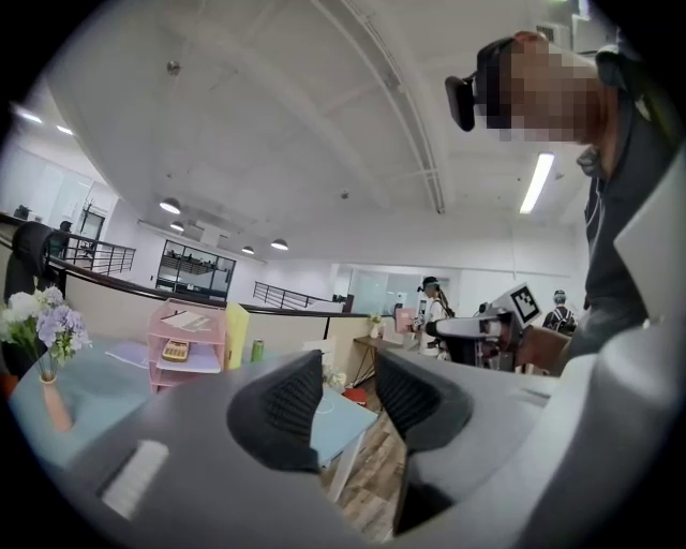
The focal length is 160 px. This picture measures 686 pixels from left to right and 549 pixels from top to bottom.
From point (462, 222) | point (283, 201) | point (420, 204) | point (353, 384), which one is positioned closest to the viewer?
point (353, 384)

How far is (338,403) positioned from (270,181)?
14.447 ft

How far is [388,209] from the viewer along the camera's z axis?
399.2cm

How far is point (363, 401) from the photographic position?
987 mm

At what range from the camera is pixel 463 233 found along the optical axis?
2948mm

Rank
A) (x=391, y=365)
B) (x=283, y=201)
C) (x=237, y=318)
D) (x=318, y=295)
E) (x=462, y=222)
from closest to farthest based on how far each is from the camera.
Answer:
(x=391, y=365) < (x=237, y=318) < (x=462, y=222) < (x=283, y=201) < (x=318, y=295)

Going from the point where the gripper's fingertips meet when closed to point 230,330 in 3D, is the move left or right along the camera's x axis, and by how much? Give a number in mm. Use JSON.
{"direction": "left", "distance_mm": 417}

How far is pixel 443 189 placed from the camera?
2505 millimetres

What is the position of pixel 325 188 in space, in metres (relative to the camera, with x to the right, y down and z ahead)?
(-0.470, -1.984, 3.583)

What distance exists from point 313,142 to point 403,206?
2581mm

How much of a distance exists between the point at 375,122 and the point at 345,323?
2.738m

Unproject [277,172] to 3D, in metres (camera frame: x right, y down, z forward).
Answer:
(-1.533, -2.244, 3.156)

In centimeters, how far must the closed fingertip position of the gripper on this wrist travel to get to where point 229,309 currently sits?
65.3

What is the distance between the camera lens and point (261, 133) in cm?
214.0

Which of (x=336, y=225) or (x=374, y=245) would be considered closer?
(x=374, y=245)

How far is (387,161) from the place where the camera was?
252.7cm

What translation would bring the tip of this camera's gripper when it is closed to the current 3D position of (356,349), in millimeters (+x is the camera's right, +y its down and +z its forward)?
(131, 904, 1763)

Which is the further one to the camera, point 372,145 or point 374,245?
point 374,245

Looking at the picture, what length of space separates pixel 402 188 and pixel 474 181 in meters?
1.435

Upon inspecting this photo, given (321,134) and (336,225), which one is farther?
(336,225)

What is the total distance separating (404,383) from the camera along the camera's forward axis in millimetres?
65

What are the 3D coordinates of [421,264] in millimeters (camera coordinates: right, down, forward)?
(1673, -155, 3331)

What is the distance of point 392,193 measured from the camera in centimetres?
340.5

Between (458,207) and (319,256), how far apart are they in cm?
392.7

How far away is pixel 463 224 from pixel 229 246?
25.454ft

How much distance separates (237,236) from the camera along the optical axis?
19.410 ft

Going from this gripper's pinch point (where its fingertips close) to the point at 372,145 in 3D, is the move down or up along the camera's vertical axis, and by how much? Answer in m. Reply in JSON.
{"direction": "up", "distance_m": 2.125}
